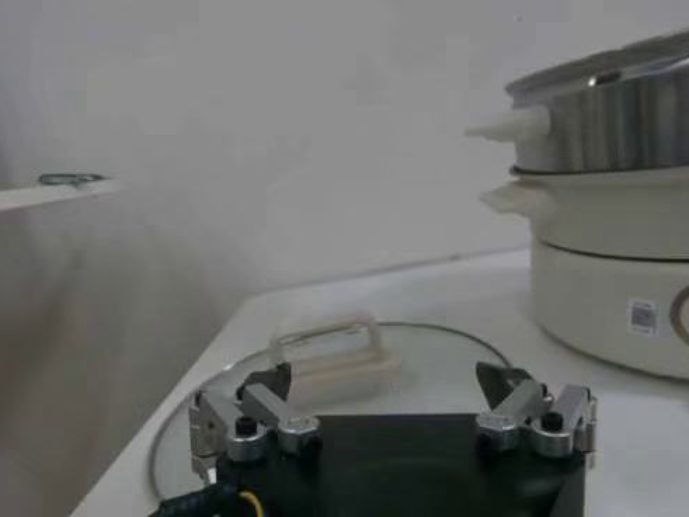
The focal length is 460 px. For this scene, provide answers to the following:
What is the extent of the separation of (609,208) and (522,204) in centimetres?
6.6

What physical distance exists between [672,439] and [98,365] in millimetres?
835

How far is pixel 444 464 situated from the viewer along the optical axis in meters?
0.14

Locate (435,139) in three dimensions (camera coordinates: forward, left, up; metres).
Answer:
(0.680, -0.134, 0.174)

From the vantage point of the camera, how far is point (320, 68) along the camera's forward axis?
67.0 centimetres

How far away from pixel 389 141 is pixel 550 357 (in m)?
0.42

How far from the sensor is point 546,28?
0.63m

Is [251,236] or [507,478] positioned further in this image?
[251,236]

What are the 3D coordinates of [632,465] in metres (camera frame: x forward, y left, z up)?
(0.243, -0.156, -0.112)

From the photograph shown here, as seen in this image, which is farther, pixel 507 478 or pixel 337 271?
pixel 337 271

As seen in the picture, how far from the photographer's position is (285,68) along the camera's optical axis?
674mm

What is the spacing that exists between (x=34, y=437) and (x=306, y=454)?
941 mm

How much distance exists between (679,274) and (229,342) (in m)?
0.46

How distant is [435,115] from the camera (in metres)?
0.67

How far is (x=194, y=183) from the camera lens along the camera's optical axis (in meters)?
0.72

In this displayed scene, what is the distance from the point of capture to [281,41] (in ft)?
2.19

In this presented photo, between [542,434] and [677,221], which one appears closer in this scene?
[542,434]

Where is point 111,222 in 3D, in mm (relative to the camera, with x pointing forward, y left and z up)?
(751, 374, 57)

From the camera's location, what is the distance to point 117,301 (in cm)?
78.2

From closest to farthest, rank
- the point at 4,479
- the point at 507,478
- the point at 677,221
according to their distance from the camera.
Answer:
the point at 507,478 → the point at 677,221 → the point at 4,479

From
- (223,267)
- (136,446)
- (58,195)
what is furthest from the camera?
(223,267)

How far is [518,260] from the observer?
0.65 meters

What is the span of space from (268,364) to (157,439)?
0.13 meters
